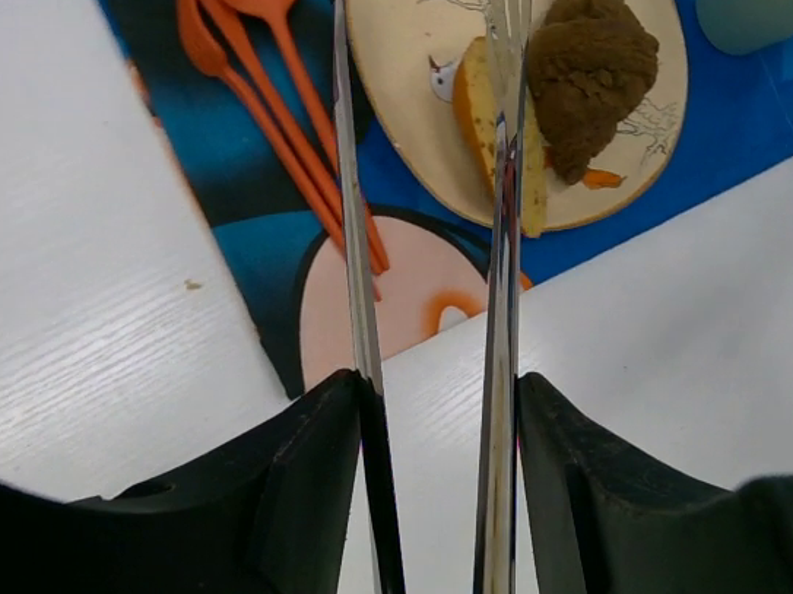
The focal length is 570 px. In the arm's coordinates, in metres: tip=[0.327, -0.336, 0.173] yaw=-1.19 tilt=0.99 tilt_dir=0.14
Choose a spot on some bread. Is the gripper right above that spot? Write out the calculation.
Bread: pixel (473, 95)
Where the gripper would land: (350, 363)
Gap right in the image: about 0.051 m
Gap up in the image: about 0.128 m
Image right, in the arm's axes = (cos(yaw), sin(yaw)) = (cos(-1.19), sin(-1.19)) = (0.372, -0.928)
Image up, in the arm's axes = (-sin(yaw), cos(yaw)) = (0.928, 0.372)
Move = gap right * image right + gap up * image up = 0.051 * (0.372, -0.928) + 0.128 * (0.928, 0.372) = (0.138, 0.000) m
New position = tip + move = (0.327, -0.336) + (0.138, 0.000) = (0.465, -0.336) m
Distance to move = sqrt(0.138^2 + 0.000^2) = 0.138 m
Lined up (within 0.02 m)? 0.138 >= 0.02, so no
